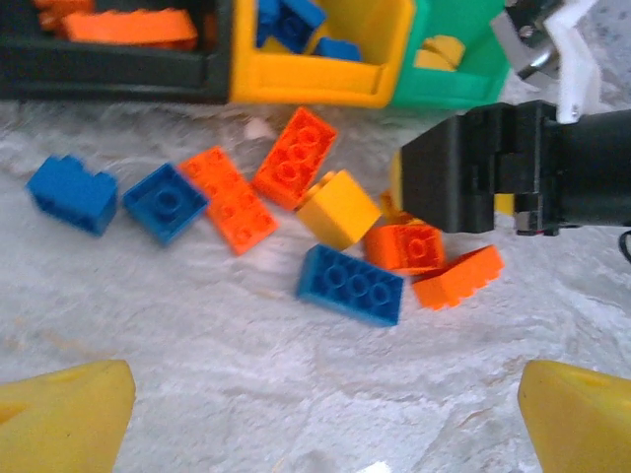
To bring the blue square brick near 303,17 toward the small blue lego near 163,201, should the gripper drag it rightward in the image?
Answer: No.
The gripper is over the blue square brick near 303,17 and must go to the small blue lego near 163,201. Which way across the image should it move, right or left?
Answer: Left.
